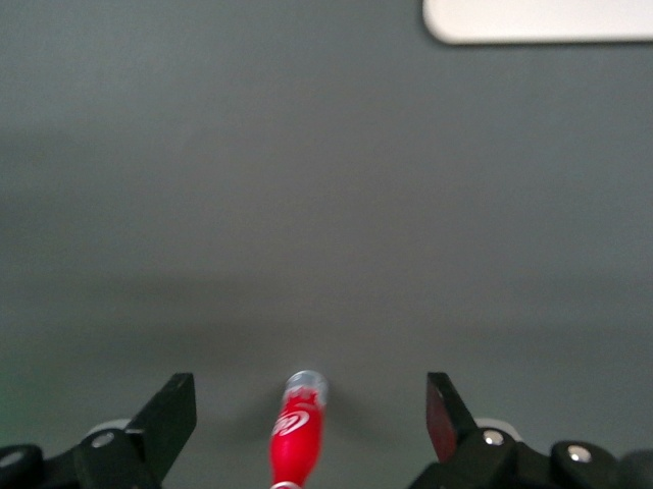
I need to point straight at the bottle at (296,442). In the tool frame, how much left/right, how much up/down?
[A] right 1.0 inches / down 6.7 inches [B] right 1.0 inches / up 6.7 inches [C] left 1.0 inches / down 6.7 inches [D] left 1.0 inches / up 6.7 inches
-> C
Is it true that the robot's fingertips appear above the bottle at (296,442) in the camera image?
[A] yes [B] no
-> A
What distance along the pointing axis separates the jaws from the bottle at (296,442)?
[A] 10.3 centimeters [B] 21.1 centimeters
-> B
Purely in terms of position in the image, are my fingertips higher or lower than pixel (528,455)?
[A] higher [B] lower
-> A
